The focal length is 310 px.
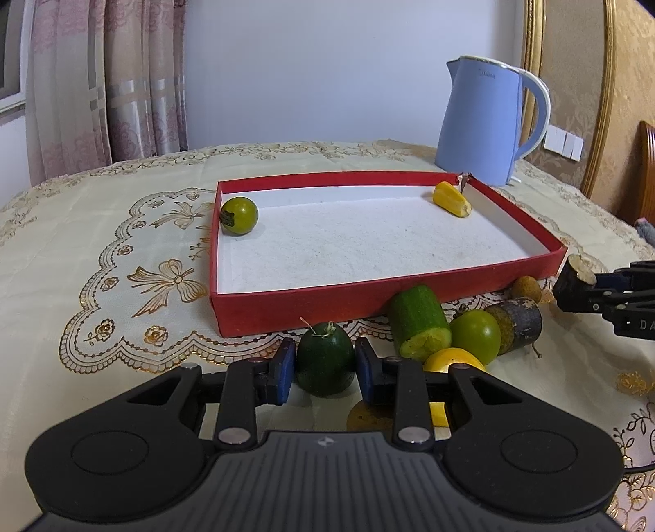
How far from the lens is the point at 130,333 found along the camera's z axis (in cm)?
17.2

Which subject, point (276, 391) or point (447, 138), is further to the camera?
point (447, 138)

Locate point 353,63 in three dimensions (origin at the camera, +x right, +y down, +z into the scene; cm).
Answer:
(10.8, -80.2, 97.9)

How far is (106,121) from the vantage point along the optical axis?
62.5cm

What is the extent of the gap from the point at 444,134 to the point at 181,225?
477 mm

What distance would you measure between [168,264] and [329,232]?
0.15m

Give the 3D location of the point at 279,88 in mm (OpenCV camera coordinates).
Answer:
(-181, -726, 1046)

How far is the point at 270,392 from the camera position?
9.5cm

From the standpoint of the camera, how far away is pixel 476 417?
0.06 meters

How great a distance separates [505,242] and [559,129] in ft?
2.91

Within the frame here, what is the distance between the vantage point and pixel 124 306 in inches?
7.54

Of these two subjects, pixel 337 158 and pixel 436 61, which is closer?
pixel 337 158

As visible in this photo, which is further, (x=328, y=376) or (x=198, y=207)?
(x=198, y=207)

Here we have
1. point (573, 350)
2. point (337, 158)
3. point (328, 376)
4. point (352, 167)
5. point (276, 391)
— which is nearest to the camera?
point (276, 391)

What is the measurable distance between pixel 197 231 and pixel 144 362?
6.15 inches

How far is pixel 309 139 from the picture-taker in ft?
3.83

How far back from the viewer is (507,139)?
1.459 feet

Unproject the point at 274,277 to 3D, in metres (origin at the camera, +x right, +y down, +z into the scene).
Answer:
(-0.038, 0.004, 0.228)

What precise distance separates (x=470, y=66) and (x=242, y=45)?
0.96 m

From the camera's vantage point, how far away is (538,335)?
0.553ft

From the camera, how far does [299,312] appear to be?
7.02 inches

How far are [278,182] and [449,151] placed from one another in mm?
353

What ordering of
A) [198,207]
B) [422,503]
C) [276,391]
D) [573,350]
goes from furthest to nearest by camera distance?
[198,207] → [573,350] → [276,391] → [422,503]
